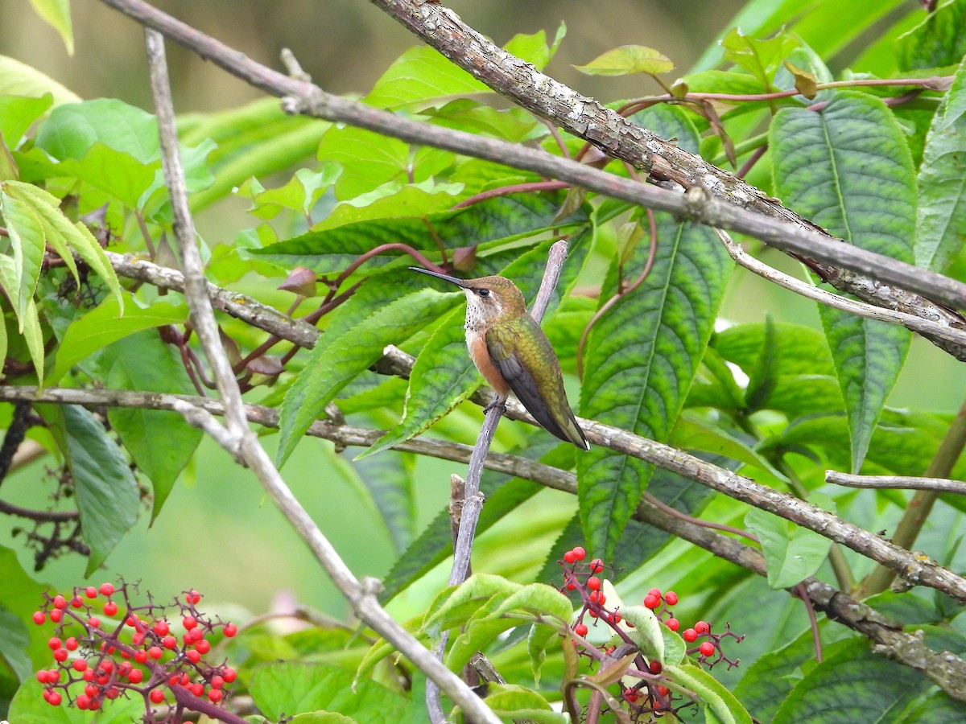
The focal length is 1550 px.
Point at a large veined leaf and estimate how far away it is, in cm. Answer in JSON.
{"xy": [860, 211], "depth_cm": 44.2}
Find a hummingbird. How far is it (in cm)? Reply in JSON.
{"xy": [516, 353], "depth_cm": 51.2}
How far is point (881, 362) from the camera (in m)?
0.42
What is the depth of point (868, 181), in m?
0.44
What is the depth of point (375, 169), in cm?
51.7
